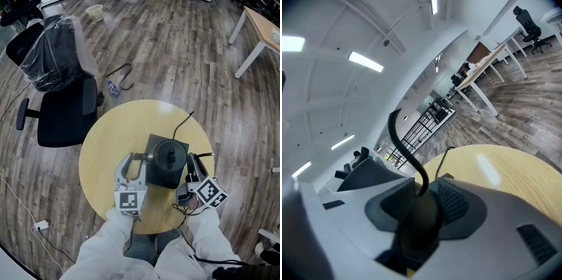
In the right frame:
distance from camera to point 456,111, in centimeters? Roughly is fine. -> 317 centimeters from the camera.
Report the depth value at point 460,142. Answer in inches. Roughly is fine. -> 61 inches or so.
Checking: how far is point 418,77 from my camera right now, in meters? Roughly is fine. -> The depth is 2.85 meters.
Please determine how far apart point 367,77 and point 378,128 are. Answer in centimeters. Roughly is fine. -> Straight line: 247 centimeters.
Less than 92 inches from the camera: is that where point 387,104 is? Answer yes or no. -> no
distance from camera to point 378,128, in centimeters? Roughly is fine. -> Depth: 407 centimeters.
